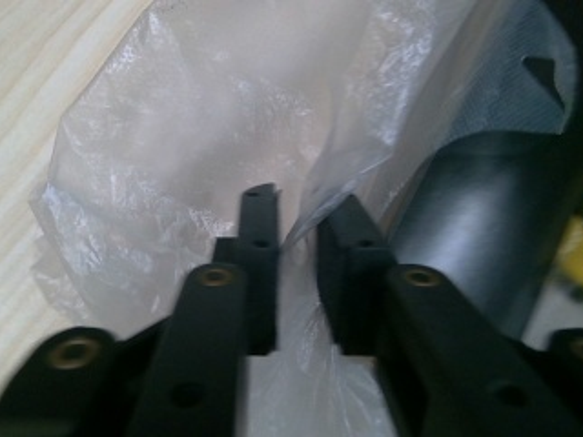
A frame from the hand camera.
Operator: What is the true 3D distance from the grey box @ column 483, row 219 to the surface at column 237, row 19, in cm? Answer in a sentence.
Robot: Between the grey box @ column 483, row 219 and the surface at column 237, row 19, the distance is 13 centimetres.
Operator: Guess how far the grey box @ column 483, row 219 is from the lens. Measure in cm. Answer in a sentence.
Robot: In camera coordinates, the grey box @ column 483, row 219 has a depth of 12 centimetres.
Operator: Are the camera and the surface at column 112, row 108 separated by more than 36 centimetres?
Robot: no
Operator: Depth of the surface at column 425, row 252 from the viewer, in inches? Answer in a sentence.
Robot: The surface at column 425, row 252 is at a depth of 4 inches.
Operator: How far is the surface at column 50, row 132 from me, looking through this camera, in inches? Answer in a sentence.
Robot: The surface at column 50, row 132 sits 6 inches from the camera.
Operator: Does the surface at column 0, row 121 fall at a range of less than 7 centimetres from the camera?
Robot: no
